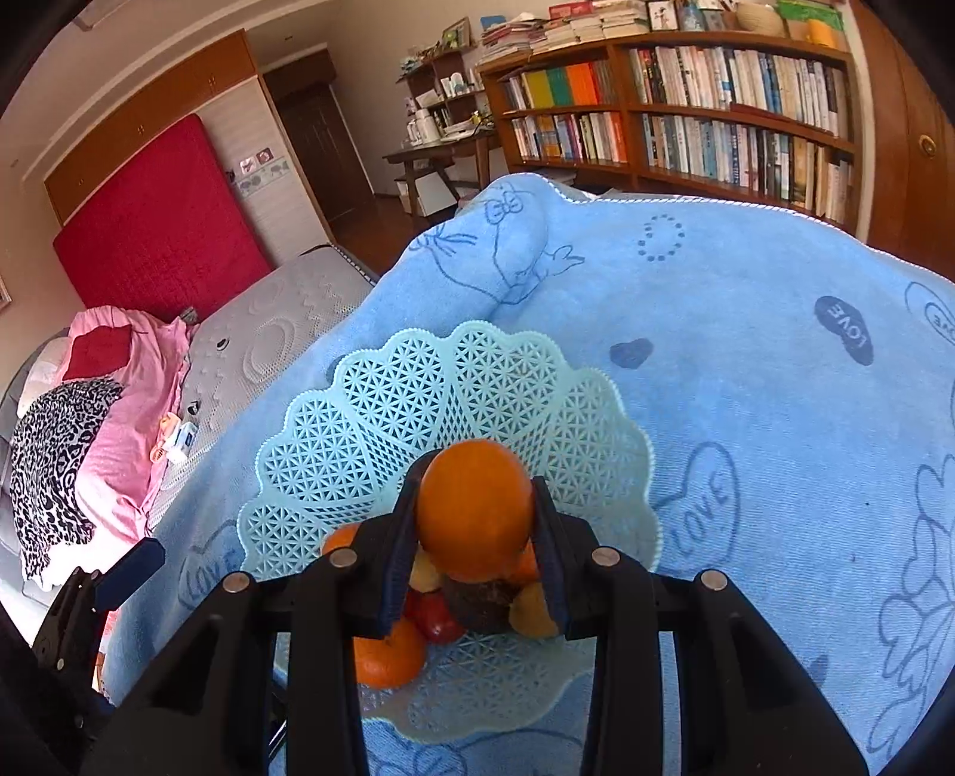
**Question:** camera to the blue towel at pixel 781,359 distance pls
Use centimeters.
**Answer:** 19.4

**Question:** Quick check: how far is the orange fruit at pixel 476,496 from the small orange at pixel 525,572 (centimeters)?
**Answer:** 7.2

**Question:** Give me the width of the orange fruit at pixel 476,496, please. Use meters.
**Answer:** 0.033

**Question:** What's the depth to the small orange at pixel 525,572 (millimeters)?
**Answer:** 144

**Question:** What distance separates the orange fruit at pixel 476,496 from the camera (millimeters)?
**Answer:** 96

